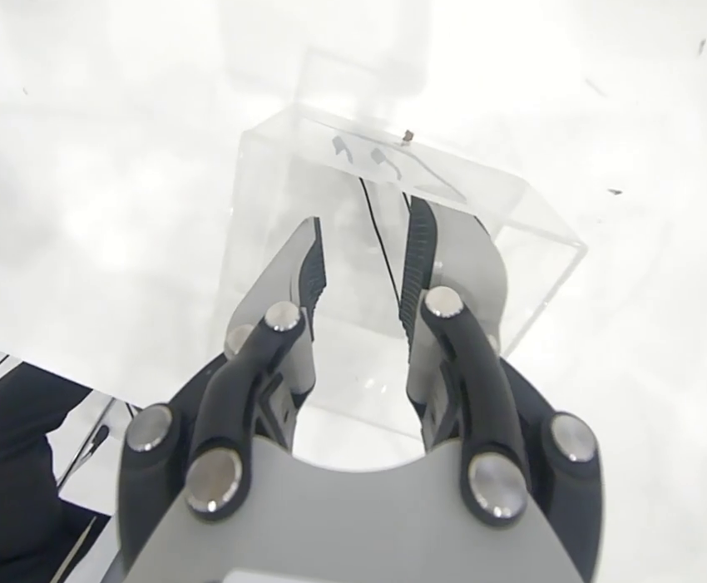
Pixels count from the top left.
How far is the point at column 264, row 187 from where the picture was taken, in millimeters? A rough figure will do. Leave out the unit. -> 141
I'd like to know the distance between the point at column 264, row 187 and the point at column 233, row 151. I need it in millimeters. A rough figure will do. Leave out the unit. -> 18
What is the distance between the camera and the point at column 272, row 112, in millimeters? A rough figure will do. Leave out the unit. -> 122
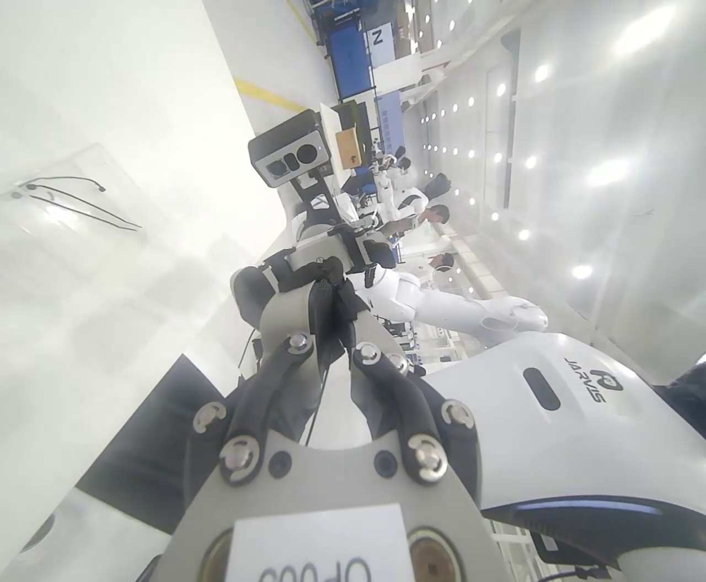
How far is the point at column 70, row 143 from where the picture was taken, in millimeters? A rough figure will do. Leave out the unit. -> 255
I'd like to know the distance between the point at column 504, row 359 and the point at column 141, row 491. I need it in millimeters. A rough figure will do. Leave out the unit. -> 781
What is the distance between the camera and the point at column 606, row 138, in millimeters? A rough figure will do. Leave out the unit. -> 3323
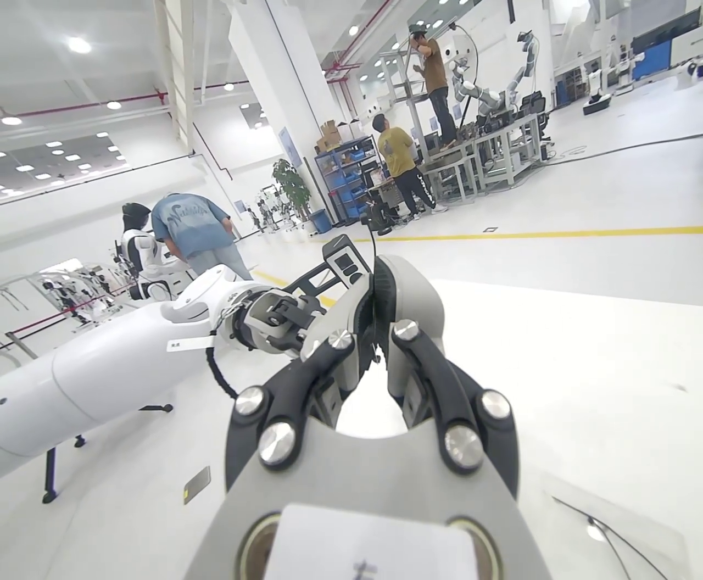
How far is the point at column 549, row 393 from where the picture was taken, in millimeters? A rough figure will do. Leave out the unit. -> 361
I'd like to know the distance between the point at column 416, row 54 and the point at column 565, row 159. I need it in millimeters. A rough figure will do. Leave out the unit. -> 2693
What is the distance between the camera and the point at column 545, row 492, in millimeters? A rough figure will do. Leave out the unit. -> 273
